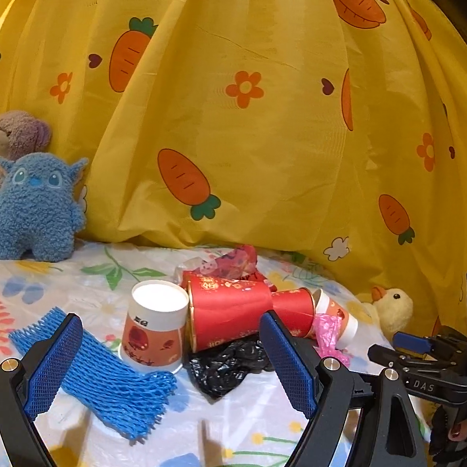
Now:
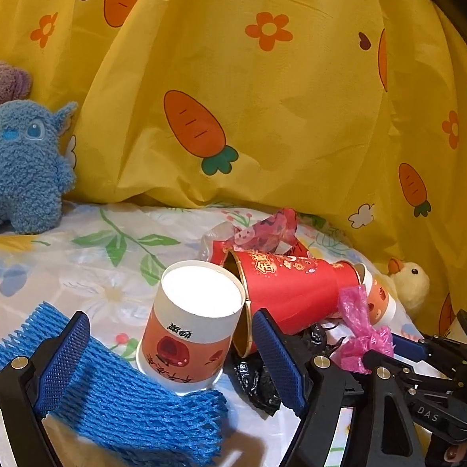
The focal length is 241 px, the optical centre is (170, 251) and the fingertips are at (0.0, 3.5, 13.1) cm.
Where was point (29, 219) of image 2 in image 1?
[47, 250]
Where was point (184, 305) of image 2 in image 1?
[144, 304]
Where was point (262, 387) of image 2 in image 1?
[209, 378]
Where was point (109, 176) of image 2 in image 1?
[112, 220]
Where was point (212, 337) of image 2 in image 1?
[163, 327]
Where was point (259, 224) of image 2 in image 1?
[220, 258]
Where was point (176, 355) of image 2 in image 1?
[140, 340]
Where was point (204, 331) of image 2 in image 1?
[156, 322]
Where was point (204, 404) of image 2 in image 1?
[158, 378]
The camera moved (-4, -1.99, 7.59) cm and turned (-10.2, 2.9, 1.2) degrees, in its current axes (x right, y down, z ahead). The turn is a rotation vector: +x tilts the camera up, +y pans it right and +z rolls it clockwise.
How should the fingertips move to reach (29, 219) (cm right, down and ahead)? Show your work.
Match in image 1: (47, 250)
Lens distortion: too large to triangulate
Depth by eye ≈ 28.1 cm
Right of the camera ≈ -18.9 cm
Down from the camera ≈ -4.3 cm
Offset = (right, down, depth) - fingertips = (-18.9, -4.3, 28.1) - (0.0, 3.5, 13.1) = (-18.9, -7.8, 15.0) cm
Would closing now pinch that exact spot? no
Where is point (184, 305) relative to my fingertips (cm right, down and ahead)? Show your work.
Match in image 1: (144, 304)
Lens distortion: small
Without the rotation = (144, 304) rotated by (10.2, -2.9, -1.2) degrees = (133, 261)
Shift in x = 133 - 184 = -51 px
Pixels from centre = 133 - 170 = -37 px
Depth = (focal length · move right - pixels from centre · move ahead) / shift = (241 · (-4) - (-37) · 7.59) / (-51) = (-964 - (-280.83)) / (-51) = -683.17 / (-51) = 13.4 cm
Right of the camera = (x - centre x) · depth / focal length = (184 - 170) · 13.4 / 241 = 0.8 cm
Down from the camera = (y - centre y) · depth / focal length = (305 - 251) · 13.4 / 241 = 3.0 cm
Offset = (right, down, depth) - fingertips = (0.8, 3.0, 13.4) - (0.0, 3.5, 13.1) = (0.8, -0.5, 0.3) cm
Would closing now pinch that exact spot? yes
